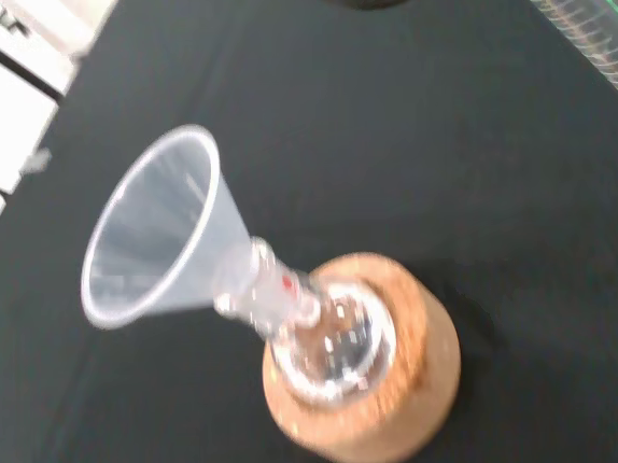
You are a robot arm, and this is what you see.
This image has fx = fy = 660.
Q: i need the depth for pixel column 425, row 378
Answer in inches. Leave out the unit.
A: 9.5
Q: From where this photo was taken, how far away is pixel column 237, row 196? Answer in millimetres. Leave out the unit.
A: 411
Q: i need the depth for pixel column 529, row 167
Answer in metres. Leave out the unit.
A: 0.292
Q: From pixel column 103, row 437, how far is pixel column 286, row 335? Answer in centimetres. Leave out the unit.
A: 18.1
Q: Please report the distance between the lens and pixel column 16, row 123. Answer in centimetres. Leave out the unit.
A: 232.1
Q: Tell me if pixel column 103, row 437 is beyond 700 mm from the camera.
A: no
